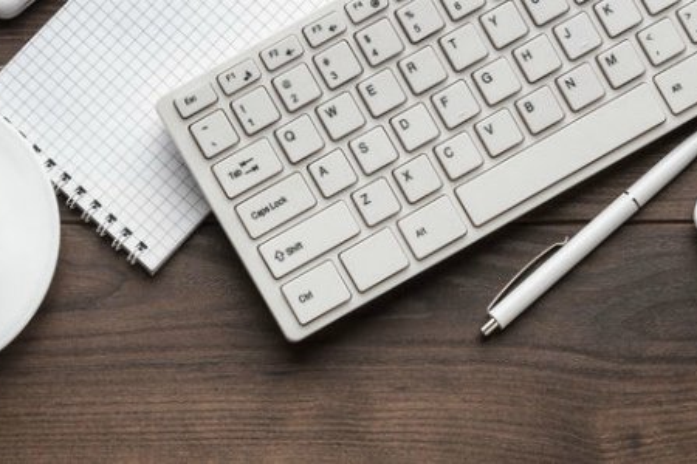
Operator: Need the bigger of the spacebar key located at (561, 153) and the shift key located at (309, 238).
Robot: the spacebar key
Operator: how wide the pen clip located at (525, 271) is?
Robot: 0.3 cm
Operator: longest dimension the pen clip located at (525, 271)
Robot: 4.5 cm
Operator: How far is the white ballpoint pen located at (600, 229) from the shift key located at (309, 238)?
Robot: 12.4 cm
